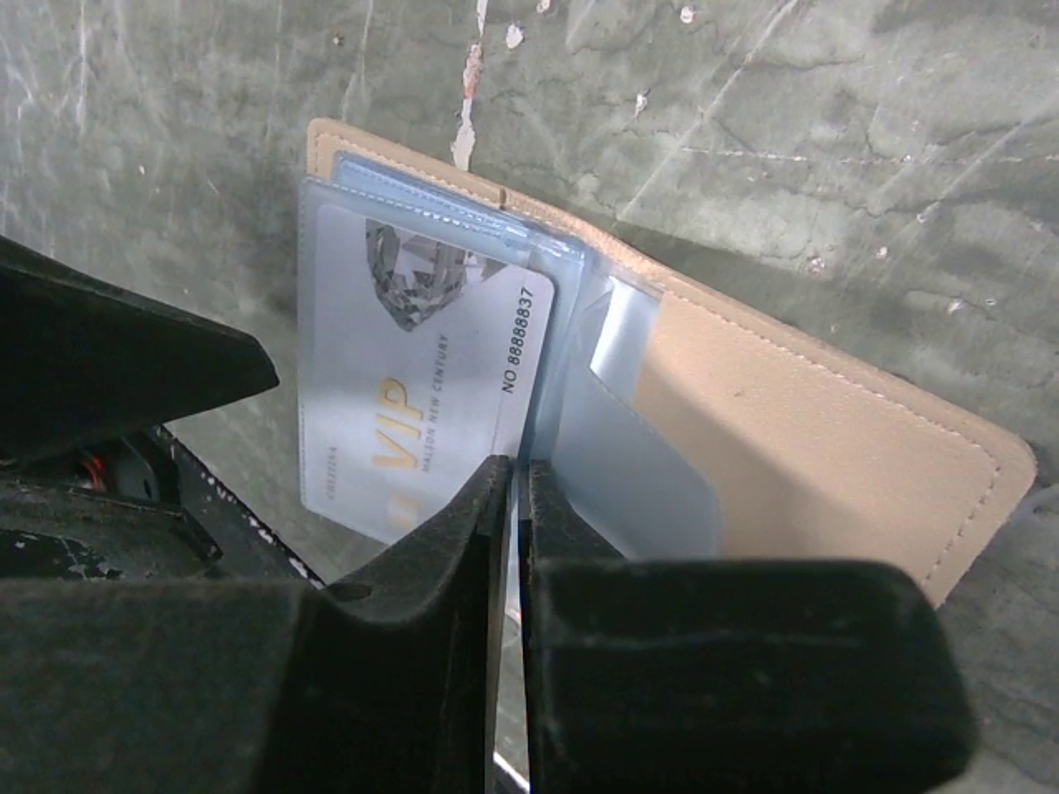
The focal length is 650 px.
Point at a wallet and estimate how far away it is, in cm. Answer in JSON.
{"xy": [704, 430], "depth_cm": 12.3}
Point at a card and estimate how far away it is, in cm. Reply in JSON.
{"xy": [421, 330], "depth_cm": 14.2}
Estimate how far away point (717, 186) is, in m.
0.109
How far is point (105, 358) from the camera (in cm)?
14.8
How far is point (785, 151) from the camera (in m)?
0.101
